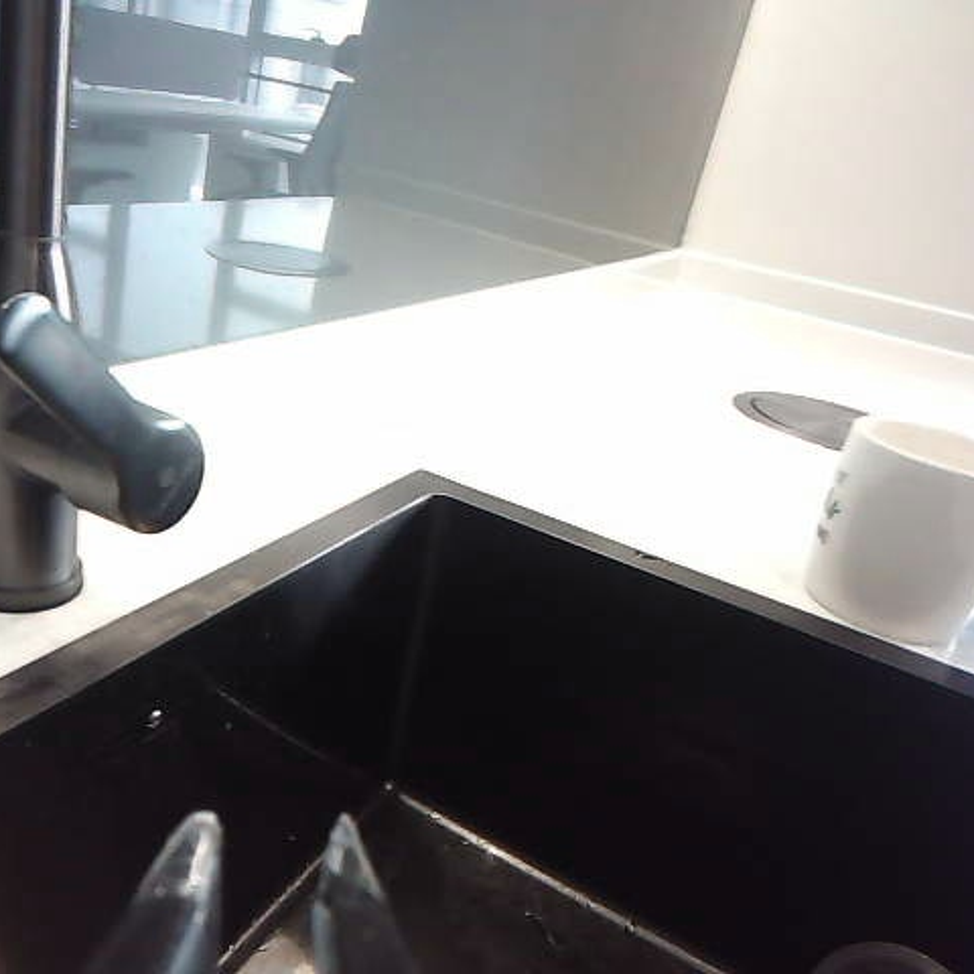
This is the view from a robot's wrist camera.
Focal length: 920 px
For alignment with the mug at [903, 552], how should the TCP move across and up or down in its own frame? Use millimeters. right: 266 / down: 164
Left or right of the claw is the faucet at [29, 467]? left
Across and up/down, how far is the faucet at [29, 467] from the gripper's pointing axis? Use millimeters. left: 115 / down: 77
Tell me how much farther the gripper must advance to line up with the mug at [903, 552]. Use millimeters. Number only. 313
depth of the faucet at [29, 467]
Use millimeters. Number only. 337
